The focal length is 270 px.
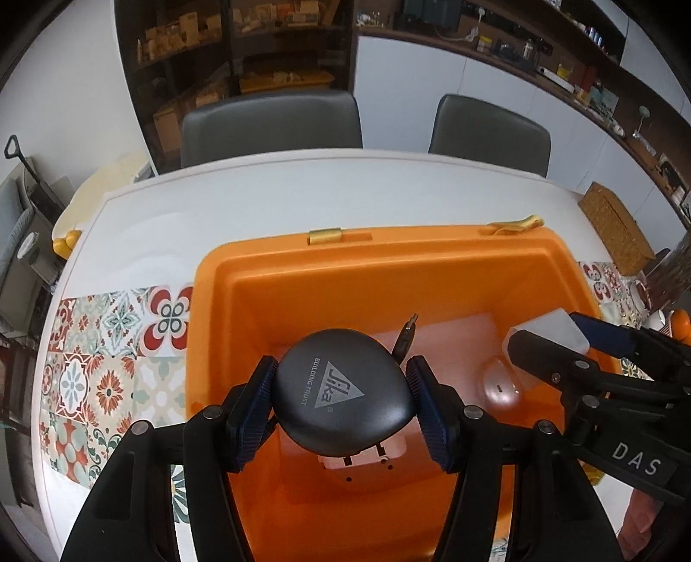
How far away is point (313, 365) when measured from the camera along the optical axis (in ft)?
0.326

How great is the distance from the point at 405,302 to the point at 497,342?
0.146 metres

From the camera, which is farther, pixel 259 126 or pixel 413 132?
pixel 413 132

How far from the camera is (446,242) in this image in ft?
0.545

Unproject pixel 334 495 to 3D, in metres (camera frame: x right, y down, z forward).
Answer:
(-0.007, 0.178, 0.186)

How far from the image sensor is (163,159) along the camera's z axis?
34.67 inches

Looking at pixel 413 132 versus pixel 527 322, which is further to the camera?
pixel 413 132

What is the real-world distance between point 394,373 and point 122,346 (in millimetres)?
341

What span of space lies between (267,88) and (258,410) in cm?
105.9

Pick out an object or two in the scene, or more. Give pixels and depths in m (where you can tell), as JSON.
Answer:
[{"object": "bin", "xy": [432, 268], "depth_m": 0.179}, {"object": "tiled runner", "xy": [112, 346]}, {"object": "small dark connector", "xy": [406, 337], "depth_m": 0.117}, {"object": "dark rounded case", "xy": [343, 391], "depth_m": 0.093}, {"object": "white table", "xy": [268, 195], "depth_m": 0.396}]

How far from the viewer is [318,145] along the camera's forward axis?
1.555 feet

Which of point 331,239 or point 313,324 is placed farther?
point 313,324

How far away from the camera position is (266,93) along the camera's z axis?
1.364ft

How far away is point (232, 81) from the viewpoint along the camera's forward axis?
66.6cm

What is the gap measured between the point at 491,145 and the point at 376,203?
39.8 cm

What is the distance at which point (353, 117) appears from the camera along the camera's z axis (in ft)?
1.453

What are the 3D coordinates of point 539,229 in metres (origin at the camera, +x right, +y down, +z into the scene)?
(0.173, -0.057, 0.181)

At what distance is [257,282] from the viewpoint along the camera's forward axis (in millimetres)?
159
